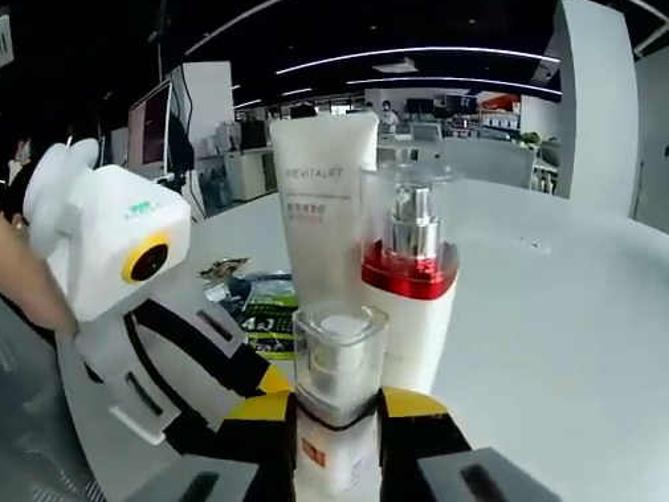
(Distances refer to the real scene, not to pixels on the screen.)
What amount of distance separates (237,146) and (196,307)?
375.2cm

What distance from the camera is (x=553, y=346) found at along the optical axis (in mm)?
197

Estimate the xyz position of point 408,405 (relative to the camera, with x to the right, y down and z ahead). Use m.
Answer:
(0.027, 0.056, 0.087)

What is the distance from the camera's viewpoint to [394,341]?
11.3 cm

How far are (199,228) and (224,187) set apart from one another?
10.813ft

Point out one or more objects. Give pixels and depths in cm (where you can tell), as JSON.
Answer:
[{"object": "taller pump bottle", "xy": [408, 289], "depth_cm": 10.3}, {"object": "white tube", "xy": [322, 223], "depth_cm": 13.2}, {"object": "green sachet", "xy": [260, 309], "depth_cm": 29.0}, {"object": "small clear-capped bottle", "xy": [338, 382]}]

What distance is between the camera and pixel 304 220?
137 mm

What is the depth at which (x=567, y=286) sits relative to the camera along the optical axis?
27.9 centimetres

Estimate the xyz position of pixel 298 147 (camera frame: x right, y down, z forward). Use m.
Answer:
(-0.017, -0.049, 0.126)

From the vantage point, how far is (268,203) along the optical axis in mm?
726

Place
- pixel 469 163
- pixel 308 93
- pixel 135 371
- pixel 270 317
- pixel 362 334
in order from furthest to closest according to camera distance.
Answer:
pixel 308 93 → pixel 469 163 → pixel 270 317 → pixel 135 371 → pixel 362 334

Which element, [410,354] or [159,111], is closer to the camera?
[410,354]

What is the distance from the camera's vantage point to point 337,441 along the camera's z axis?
9.0 cm

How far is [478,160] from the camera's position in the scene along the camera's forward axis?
1.00 m

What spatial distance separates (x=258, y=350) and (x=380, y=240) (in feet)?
0.57

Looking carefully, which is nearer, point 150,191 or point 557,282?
point 150,191

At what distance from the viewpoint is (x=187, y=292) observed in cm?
14.9

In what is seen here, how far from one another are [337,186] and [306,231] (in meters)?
0.03
